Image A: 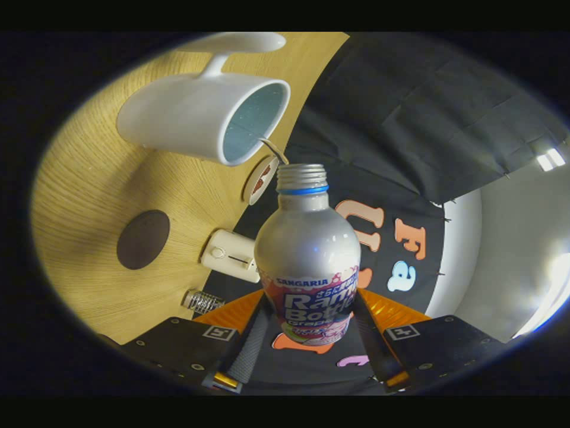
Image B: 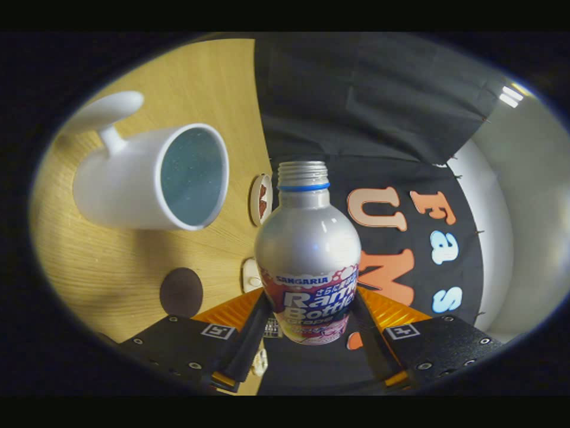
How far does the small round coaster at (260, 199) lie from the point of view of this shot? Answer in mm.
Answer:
573 mm.
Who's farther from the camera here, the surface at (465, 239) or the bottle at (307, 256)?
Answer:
The surface at (465, 239).
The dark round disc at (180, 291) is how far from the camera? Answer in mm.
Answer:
200 mm.
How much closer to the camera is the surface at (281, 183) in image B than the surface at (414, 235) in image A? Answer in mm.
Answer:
724 mm.
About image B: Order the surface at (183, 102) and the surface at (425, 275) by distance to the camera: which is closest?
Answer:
The surface at (183, 102).
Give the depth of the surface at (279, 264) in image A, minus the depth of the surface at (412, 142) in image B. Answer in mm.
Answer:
-637 mm.
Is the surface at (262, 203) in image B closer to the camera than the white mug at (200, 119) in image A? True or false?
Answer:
False.
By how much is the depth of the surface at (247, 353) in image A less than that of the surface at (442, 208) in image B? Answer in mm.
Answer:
686 mm.
